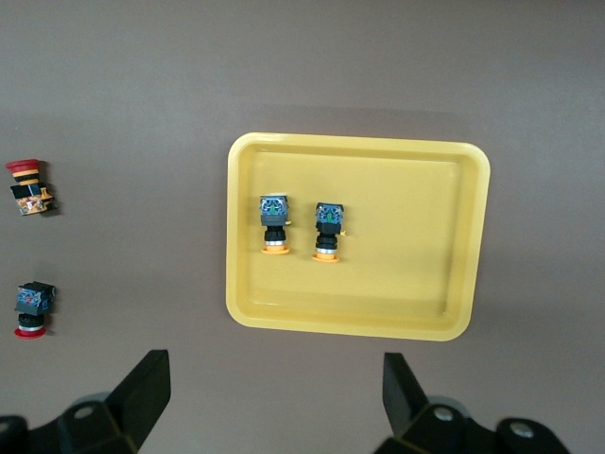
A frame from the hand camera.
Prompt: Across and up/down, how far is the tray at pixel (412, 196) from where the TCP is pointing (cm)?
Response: 15.9 centimeters to the right and 6.4 centimeters up

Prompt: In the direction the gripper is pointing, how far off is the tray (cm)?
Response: 33.8 centimeters

